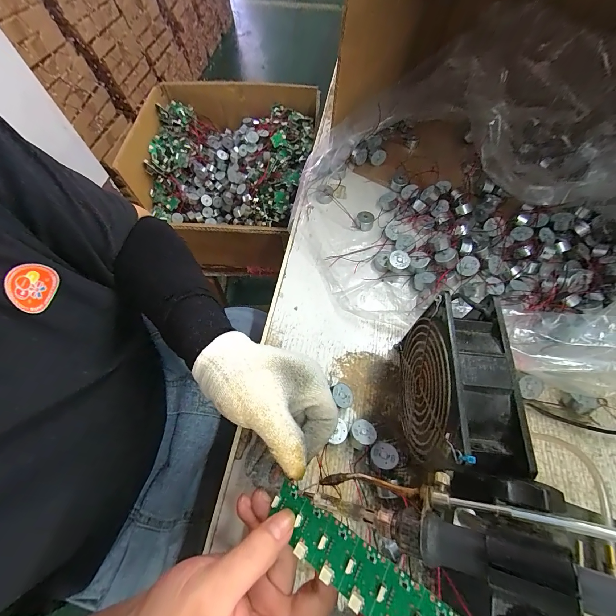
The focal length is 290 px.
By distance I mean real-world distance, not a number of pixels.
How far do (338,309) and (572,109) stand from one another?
40.4cm

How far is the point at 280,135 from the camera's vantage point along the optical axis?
1.852 feet

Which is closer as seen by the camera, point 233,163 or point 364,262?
point 364,262

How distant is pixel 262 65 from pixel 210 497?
2510 millimetres

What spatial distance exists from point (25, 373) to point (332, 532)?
24.8 cm

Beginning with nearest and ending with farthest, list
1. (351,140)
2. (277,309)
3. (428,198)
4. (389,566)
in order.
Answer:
(389,566) < (277,309) < (428,198) < (351,140)

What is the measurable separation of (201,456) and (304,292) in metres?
0.24

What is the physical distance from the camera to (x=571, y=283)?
0.30 meters

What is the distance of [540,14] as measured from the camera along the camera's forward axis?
0.34m

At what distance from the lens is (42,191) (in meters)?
0.23

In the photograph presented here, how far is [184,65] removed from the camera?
154.3 centimetres

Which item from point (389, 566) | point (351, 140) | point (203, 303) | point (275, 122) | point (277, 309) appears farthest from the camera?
point (275, 122)

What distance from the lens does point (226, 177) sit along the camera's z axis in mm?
623

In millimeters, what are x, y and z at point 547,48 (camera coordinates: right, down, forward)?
(287, -310, 341)

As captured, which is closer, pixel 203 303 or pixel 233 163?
pixel 203 303

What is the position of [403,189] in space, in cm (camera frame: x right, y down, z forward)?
(13.4, -16.5, 40.1)

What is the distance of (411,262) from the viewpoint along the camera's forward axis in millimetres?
339

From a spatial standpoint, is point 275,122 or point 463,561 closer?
point 463,561

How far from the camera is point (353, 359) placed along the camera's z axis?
311mm

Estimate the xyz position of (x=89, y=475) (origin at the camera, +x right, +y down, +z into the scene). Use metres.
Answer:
(-0.205, 0.157, 0.267)

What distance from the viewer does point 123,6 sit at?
1.17m

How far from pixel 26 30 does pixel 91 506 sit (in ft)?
4.34

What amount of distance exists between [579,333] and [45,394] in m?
0.46
